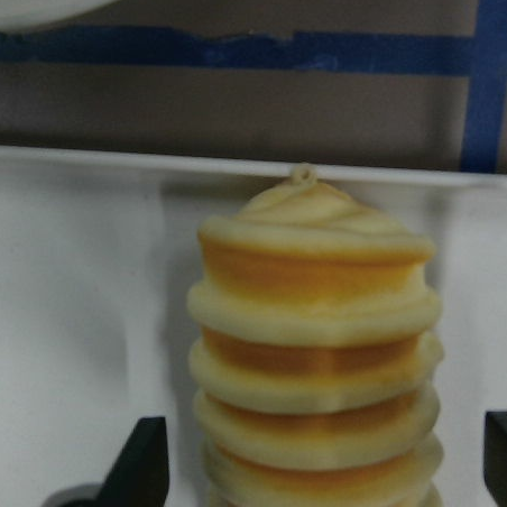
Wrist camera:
In the wrist camera view, aligning the jaws with the plate at (61, 255) takes a move of 3.1 inches to the left and 2.1 inches up.
Looking through the camera, the plate at (61, 255) is about 6.2 inches away.
